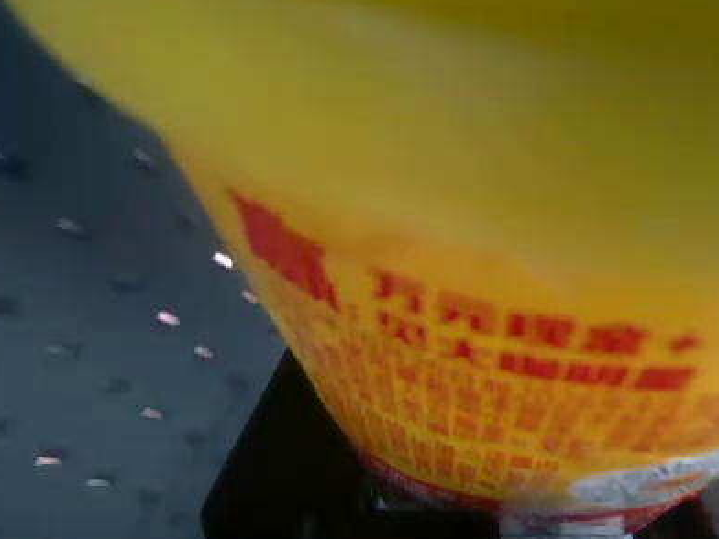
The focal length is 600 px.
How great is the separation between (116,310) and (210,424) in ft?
0.238

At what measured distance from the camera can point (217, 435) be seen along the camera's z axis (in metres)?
0.236

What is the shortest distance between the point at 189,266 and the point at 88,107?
0.197 feet

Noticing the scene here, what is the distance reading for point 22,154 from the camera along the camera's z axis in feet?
0.454

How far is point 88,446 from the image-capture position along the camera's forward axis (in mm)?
187

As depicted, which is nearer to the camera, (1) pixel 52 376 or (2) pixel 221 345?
(1) pixel 52 376

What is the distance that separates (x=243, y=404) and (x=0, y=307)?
0.111 metres

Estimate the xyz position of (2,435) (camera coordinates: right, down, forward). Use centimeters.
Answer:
(-8.8, 4.1, 16.3)

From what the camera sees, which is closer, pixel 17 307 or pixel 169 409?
pixel 17 307

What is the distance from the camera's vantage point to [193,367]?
0.211 metres

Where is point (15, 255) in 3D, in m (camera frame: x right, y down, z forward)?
(-0.077, -0.003, 0.147)

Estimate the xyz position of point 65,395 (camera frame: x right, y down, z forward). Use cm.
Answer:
(-7.8, 3.4, 17.3)

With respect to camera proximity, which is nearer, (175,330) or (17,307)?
(17,307)

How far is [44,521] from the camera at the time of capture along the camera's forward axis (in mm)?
184

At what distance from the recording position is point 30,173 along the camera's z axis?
0.142m

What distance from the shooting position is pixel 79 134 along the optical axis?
0.481ft

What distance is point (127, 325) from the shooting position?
0.595 feet

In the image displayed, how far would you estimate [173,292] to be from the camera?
0.191 m

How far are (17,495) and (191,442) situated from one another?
0.061 m
